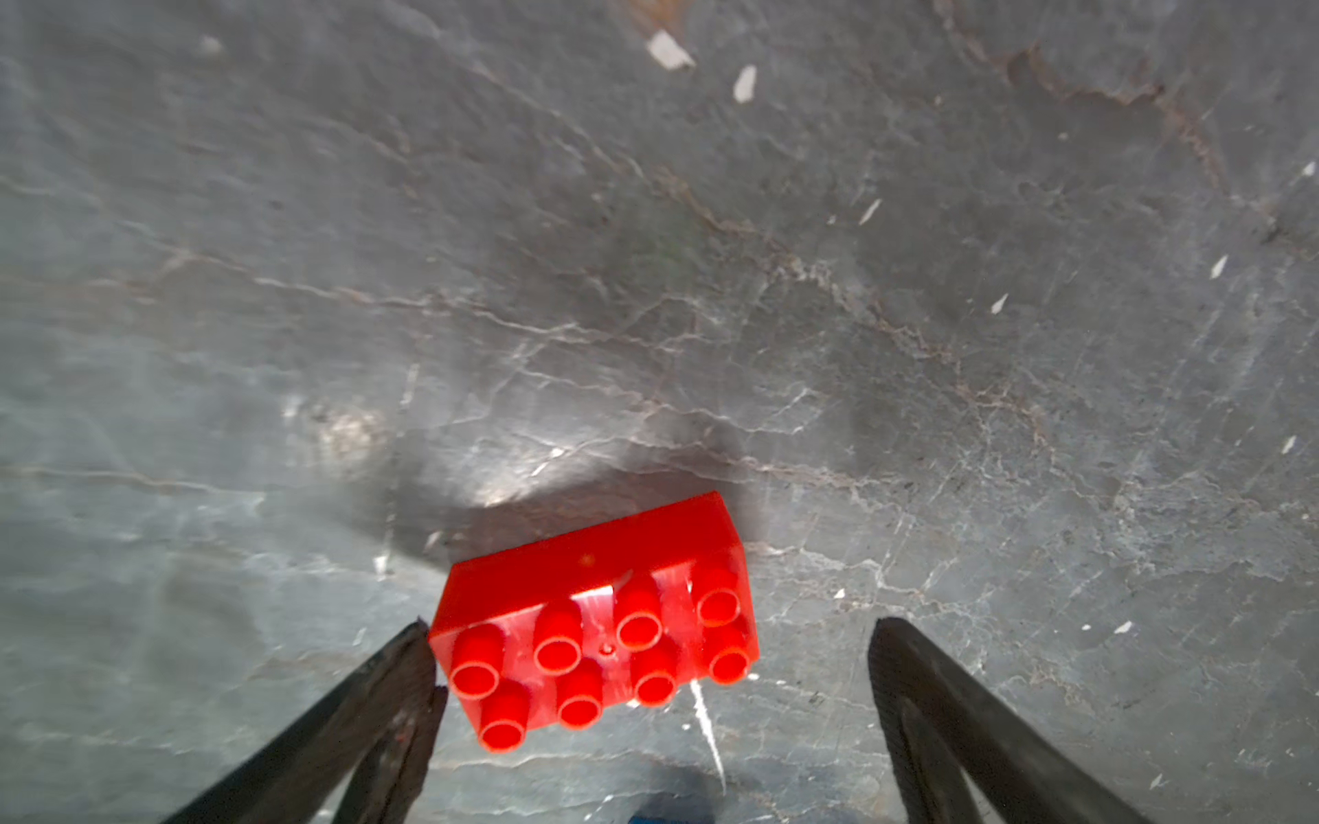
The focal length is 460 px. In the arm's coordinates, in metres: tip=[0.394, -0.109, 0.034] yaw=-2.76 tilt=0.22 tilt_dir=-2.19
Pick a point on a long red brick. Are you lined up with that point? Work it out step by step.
Long red brick: at (595, 621)
Going straight down, the gripper lands at: (659, 658)
Error right in the picture ~ -0.013 m
Error up in the picture ~ 0.008 m
Picture right, in the arm's axes = (cos(yaw), sin(yaw)) = (cos(-2.76), sin(-2.76)) = (-0.928, -0.372)
Picture up, in the arm's axes = (-sin(yaw), cos(yaw)) = (0.372, -0.928)
Move = error right * picture right + error up * picture up = -0.013 * (-0.928, -0.372) + 0.008 * (0.372, -0.928) = (0.015, -0.003) m
Goal = tip + move = (0.394, -0.109) + (0.015, -0.003) = (0.409, -0.112) m
Length of the move = sqrt(0.015**2 + (-0.003)**2) = 0.015 m
Lined up (within 0.02 m)? 0.015 < 0.02, so yes
